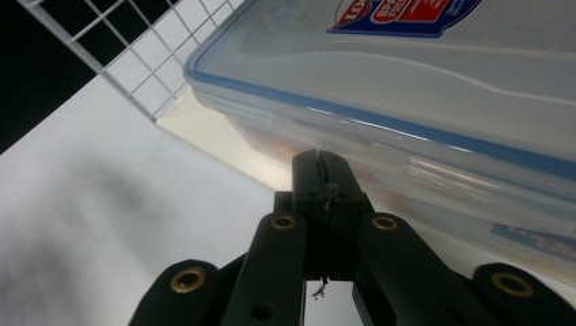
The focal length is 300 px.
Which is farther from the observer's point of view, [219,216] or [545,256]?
[219,216]

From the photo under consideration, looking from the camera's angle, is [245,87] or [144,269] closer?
[245,87]

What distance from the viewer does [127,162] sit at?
26.8cm

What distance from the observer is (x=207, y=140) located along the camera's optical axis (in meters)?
0.228

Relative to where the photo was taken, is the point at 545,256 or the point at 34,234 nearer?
the point at 545,256

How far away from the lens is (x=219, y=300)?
5.6cm

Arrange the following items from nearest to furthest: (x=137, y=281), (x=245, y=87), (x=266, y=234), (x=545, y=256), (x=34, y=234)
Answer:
(x=266, y=234) → (x=545, y=256) → (x=245, y=87) → (x=137, y=281) → (x=34, y=234)

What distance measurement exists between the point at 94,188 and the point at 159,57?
0.642 feet

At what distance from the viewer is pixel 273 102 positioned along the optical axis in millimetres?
104

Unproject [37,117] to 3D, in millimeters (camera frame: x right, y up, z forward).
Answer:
(-351, 63, 411)

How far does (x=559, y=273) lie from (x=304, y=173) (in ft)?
0.281

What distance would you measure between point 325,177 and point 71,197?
274 millimetres

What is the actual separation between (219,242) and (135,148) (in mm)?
151

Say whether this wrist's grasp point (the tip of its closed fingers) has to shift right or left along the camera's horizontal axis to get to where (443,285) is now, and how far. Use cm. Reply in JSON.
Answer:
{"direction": "right", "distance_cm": 2.0}

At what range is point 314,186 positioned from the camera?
0.277ft

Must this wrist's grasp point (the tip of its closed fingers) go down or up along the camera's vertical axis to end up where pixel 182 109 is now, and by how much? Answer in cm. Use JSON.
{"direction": "up", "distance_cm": 5.4}

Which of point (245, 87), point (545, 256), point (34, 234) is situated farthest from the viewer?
point (34, 234)

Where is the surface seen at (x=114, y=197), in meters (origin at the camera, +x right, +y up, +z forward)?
(-0.143, -0.029, 0.244)

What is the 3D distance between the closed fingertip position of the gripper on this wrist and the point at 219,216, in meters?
0.101

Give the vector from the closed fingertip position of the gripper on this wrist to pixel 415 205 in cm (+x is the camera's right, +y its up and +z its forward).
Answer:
(4.2, -1.1, 0.6)

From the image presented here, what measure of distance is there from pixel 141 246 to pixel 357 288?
0.175 meters

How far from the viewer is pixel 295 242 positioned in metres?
0.064

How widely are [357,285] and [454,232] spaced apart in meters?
0.064

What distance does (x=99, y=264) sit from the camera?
0.206 m

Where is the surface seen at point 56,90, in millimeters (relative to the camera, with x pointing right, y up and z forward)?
(-334, 105, 423)

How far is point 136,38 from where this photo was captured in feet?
1.585

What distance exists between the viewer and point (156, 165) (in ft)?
0.818
